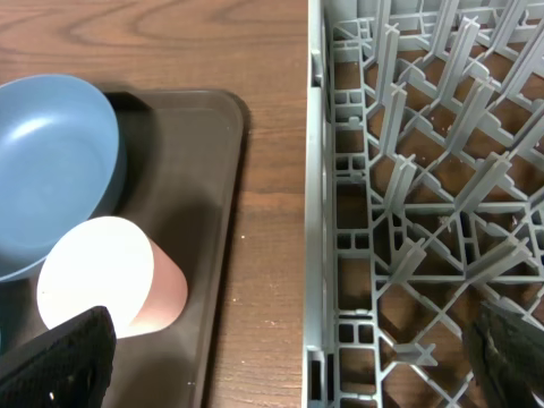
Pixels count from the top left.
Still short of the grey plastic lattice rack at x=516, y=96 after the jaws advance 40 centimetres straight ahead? no
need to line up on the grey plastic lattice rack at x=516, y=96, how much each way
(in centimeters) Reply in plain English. Shift 19.6 centimetres to the right and 2.4 centimetres up.
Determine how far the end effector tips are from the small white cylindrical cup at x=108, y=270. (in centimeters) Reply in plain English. Looks like 16.8 centimetres.
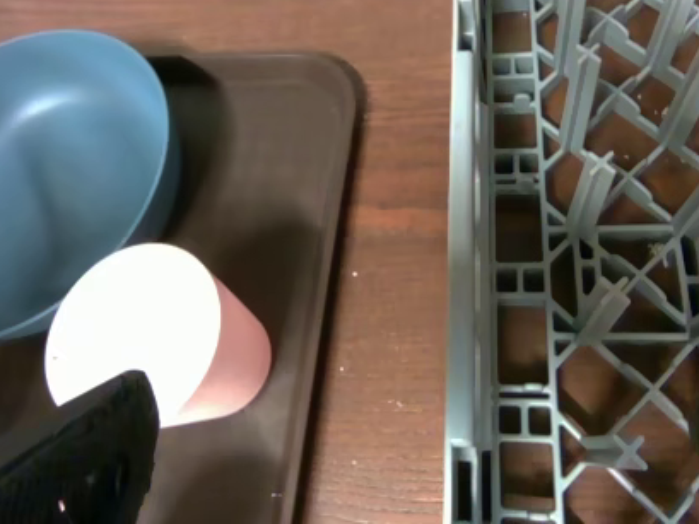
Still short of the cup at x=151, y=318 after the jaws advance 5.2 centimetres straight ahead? yes
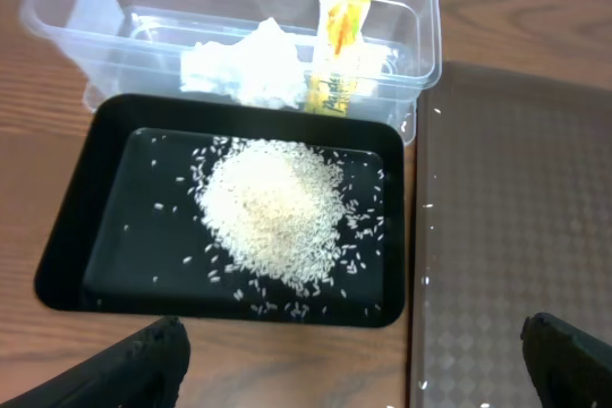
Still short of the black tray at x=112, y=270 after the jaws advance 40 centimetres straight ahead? no
